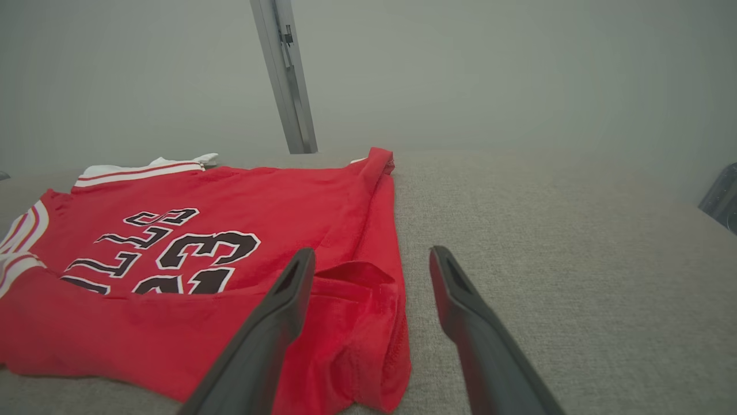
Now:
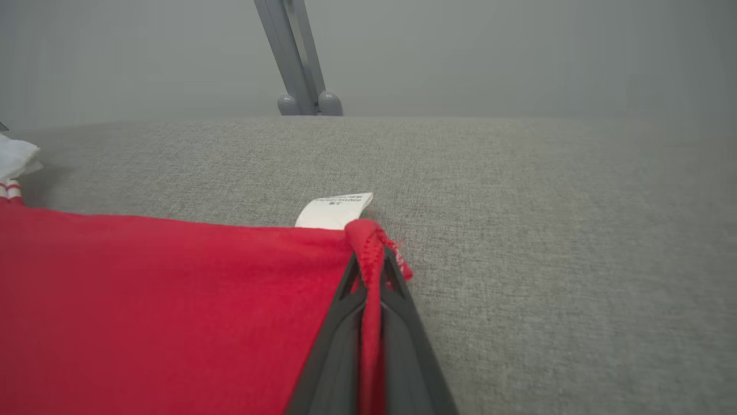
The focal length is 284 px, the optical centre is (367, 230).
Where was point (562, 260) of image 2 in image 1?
[435, 178]
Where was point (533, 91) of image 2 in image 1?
[438, 143]
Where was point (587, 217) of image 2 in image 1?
[446, 167]
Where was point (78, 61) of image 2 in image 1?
[92, 124]
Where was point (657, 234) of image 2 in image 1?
[473, 170]
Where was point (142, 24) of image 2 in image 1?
[162, 99]
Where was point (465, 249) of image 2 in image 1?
[396, 178]
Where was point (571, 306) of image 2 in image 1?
[437, 188]
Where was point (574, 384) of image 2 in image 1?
[436, 203]
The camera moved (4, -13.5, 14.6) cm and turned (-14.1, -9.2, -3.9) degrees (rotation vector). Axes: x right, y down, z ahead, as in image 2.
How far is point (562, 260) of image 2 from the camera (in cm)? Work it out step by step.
Match in image 1: (435, 178)
Lens distortion: small
Corrected for the turn = (435, 178) rotated by (14.1, 9.2, 3.9) degrees = (500, 102)
Parallax in y = 102 - 260 = -158 px
Pixels from centre = 102 - 230 = -128 px
Depth = (focal length * move down - pixels from centre * move ahead) / parallax = (284 * (-13.5) - (-128) * 14.6) / (-158) = (-3834 - (-1868.8)) / (-158) = -1965.2 / (-158) = 12.4 cm
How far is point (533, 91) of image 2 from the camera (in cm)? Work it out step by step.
Match in image 1: (438, 143)
Lens distortion: small
Corrected for the turn = (438, 143) rotated by (14.1, 9.2, 3.9) degrees = (511, 58)
Parallax in y = 58 - 91 = -33 px
Pixels from centre = 58 - 230 = -172 px
Depth = (focal length * move down - pixels from centre * move ahead) / parallax = (284 * (-13.5) - (-172) * 14.6) / (-33) = (-3834 - (-2511.2)) / (-33) = -1322.8 / (-33) = 40.1 cm
